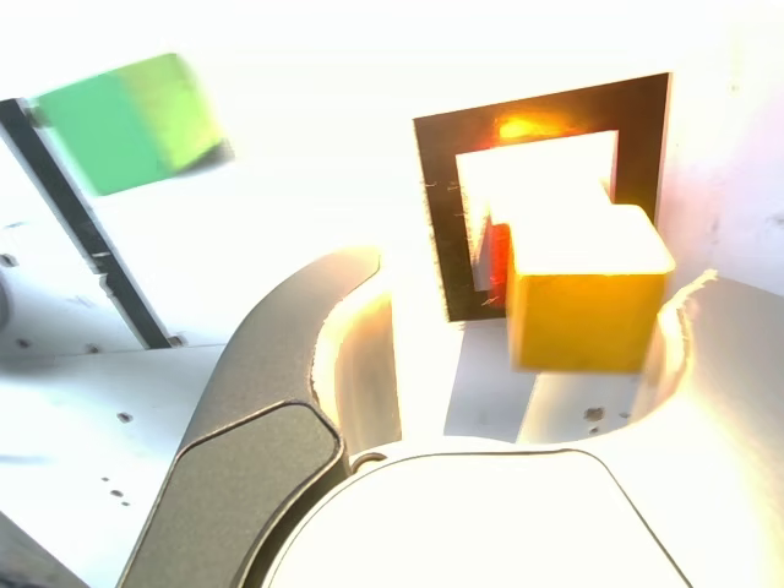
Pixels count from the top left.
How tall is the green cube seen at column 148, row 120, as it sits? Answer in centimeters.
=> 4.1 centimeters
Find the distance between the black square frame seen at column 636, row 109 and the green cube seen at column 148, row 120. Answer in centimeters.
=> 18.1 centimeters
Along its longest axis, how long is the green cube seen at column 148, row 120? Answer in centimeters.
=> 5.6 centimeters
